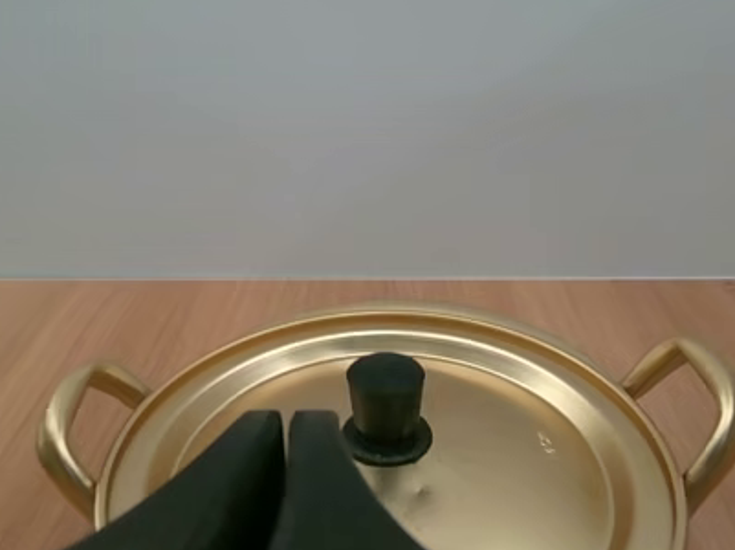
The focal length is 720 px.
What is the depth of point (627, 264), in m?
0.437
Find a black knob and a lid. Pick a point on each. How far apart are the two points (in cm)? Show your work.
Black knob: at (387, 435), depth ≈ 20.5 cm
Lid: at (534, 481), depth ≈ 20.9 cm
Gap in the image plane ≈ 4.6 cm
Depth gap = 20.9 − 20.5 = 0.4 cm
Total distance = √(gap in the image plane² + depth gap²) = √(4.6² + 0.4²) = 4.6 cm
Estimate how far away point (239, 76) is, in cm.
38.8
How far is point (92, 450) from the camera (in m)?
0.325
